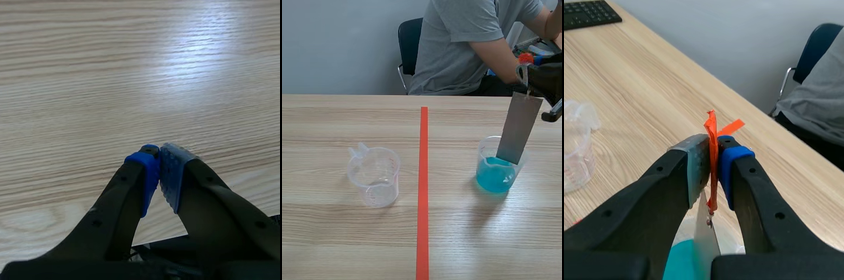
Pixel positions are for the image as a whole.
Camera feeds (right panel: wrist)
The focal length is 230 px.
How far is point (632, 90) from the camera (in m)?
0.488
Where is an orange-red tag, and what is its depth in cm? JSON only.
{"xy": [711, 153], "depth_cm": 12.0}
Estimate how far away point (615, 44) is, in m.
0.579
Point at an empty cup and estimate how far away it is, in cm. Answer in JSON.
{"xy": [567, 146], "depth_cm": 36.8}
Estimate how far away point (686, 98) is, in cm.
50.5
